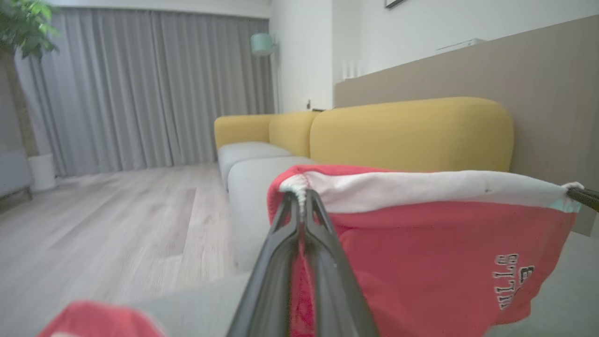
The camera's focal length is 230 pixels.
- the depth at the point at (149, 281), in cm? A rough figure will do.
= 93
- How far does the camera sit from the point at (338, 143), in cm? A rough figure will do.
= 133
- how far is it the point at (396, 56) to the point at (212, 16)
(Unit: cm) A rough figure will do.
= 280
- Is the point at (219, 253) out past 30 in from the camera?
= yes
